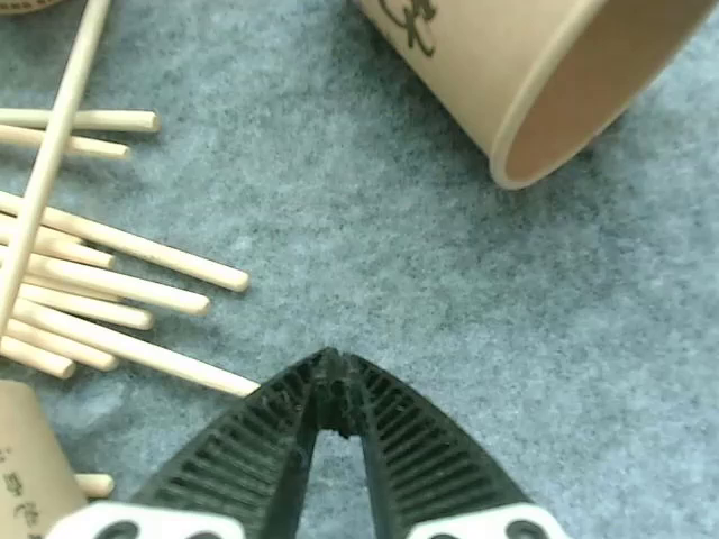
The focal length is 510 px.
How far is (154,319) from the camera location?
5.64 inches

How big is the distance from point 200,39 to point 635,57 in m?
0.126

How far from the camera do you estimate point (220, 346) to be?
0.471 feet

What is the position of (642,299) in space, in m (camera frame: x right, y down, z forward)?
(0.071, 0.008, 0.134)

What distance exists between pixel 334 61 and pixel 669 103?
0.096 meters

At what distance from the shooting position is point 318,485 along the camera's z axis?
13.4 centimetres

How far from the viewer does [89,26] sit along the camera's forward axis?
0.160m

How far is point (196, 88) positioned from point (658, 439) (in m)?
0.163

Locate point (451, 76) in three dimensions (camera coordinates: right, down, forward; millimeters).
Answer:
(16, -39, 102)

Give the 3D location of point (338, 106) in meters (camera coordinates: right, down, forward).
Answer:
(-0.010, -0.049, 0.152)

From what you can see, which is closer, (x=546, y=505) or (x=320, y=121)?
(x=546, y=505)

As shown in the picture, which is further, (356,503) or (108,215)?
(108,215)

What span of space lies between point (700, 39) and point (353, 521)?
0.163 m

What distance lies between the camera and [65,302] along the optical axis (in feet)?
0.465

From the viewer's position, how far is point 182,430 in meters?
0.141

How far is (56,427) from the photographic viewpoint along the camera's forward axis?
0.145 meters

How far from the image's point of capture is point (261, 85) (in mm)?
155

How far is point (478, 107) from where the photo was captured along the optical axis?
98 mm

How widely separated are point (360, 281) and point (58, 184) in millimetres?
99

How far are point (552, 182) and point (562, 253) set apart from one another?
20 mm
